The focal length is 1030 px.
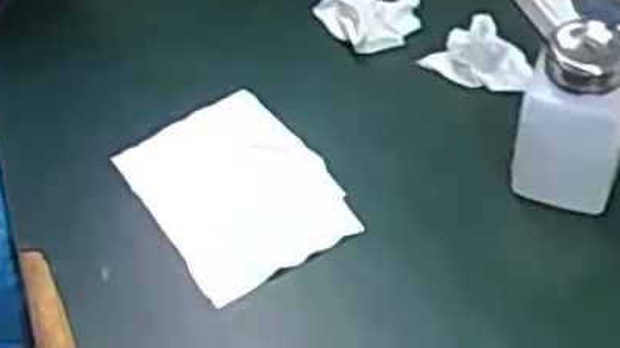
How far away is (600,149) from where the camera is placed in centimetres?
53.8

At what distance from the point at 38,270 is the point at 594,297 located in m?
0.30

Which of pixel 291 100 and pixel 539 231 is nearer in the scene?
pixel 539 231

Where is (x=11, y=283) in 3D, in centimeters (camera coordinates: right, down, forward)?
(-23.1, 8.5, 79.4)

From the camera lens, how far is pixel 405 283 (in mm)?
558

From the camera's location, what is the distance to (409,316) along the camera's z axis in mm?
543

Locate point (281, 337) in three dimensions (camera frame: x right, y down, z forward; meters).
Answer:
(-0.015, 0.085, 0.539)

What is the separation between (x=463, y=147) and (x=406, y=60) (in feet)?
0.28

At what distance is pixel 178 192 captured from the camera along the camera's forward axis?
592 mm

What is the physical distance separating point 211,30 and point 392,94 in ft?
0.47

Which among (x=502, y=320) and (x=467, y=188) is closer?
(x=502, y=320)

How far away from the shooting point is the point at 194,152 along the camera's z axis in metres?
0.61

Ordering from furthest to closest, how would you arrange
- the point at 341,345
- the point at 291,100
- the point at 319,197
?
1. the point at 291,100
2. the point at 319,197
3. the point at 341,345

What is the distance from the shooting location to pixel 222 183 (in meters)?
0.59

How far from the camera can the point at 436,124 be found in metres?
0.62

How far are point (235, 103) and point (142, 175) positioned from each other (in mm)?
76

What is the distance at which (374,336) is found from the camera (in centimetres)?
53.6

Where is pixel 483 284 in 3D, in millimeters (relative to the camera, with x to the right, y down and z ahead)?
(91, 58, 552)

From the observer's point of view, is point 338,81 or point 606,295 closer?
point 606,295

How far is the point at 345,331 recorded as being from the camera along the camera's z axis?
53.9cm

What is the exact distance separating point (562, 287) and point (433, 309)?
68 mm

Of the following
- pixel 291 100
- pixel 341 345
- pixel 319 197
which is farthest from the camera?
pixel 291 100

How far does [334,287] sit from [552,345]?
114mm
